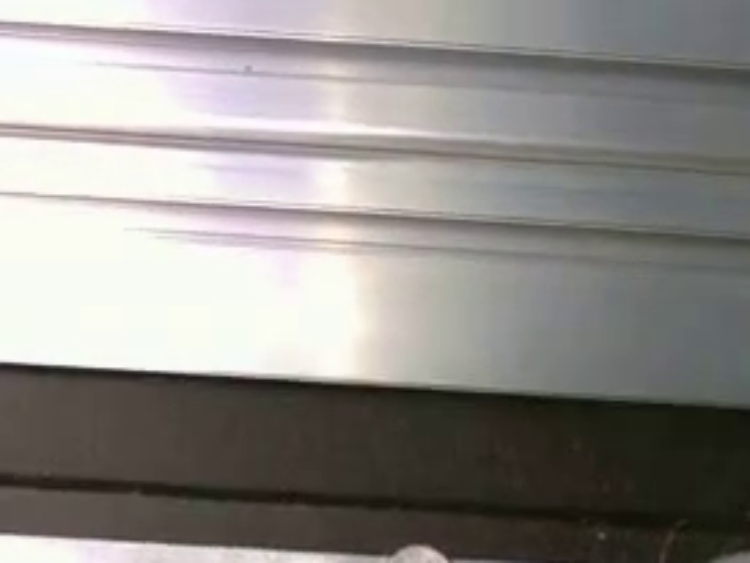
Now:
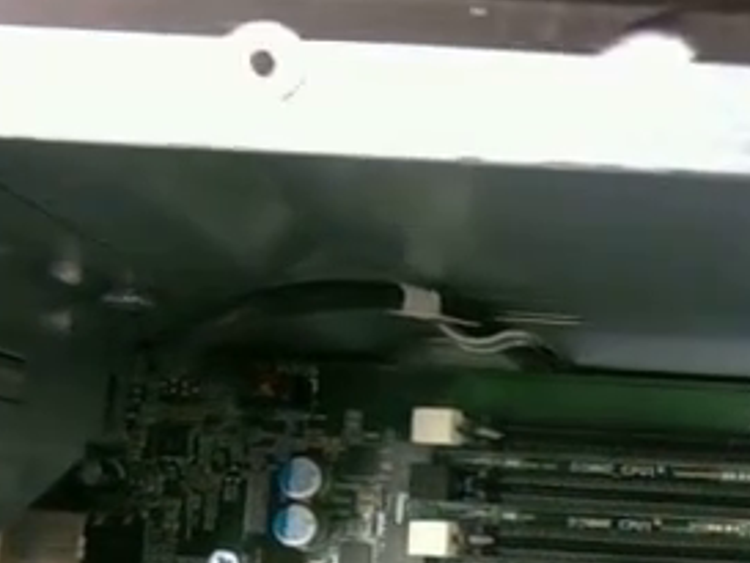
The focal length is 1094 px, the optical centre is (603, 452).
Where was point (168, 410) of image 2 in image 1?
hidden
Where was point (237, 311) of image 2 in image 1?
hidden
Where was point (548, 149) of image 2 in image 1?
out of view
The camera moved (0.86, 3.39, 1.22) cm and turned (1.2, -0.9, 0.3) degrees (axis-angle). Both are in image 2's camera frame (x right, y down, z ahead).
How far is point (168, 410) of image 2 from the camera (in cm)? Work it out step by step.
Match in image 1: hidden, so can't triangulate
Estimated depth ≈ 21.2 cm
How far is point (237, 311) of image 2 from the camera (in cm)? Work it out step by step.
Match in image 1: hidden, so can't triangulate
Estimated depth ≈ 15.2 cm
